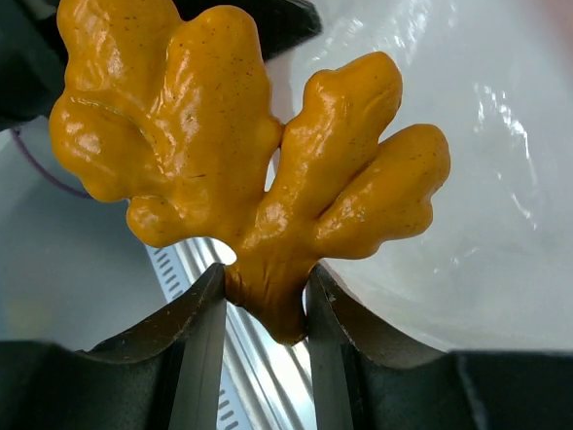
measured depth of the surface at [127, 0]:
10.2 centimeters
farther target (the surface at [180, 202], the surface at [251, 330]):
the surface at [251, 330]
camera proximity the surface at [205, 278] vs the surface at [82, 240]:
the surface at [205, 278]
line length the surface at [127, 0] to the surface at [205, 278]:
8.3 centimeters
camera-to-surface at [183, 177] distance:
11.4 centimeters
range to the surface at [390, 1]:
41.0 centimeters
